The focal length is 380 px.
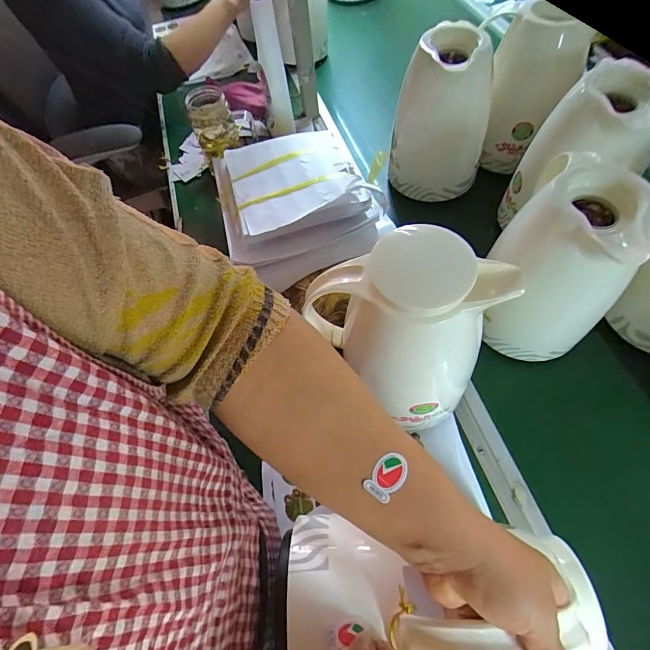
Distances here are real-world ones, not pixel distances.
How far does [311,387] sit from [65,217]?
0.162 m

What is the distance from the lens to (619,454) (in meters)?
0.564

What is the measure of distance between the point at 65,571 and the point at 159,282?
0.455 ft

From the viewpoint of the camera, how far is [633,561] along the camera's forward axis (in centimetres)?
52.5

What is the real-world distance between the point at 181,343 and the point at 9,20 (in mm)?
1177

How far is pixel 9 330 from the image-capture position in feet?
0.484

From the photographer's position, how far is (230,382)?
0.251 metres

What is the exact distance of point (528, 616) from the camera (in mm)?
214

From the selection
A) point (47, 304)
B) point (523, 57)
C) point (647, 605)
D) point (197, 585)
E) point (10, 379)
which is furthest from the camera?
point (523, 57)

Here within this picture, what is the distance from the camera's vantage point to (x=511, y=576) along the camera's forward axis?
0.217m

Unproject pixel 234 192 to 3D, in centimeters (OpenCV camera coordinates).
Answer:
(-14.2, -20.7, 60.0)

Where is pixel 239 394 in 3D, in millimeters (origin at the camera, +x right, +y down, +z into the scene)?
(-56, 46, 253)

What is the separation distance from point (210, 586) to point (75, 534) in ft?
0.367

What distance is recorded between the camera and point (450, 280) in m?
0.321

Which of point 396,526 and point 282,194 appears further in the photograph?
point 282,194

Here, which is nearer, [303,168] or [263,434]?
[263,434]

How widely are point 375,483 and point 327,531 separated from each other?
13.7 cm

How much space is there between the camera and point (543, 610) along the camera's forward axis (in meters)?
0.217

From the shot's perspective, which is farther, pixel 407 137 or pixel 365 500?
pixel 407 137

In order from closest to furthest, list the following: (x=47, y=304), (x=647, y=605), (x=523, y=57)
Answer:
(x=47, y=304) → (x=647, y=605) → (x=523, y=57)

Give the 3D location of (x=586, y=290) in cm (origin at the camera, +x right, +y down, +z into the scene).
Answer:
(28.8, -3.8, 42.3)

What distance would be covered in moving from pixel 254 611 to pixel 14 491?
230 millimetres

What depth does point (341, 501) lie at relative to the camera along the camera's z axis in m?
0.250
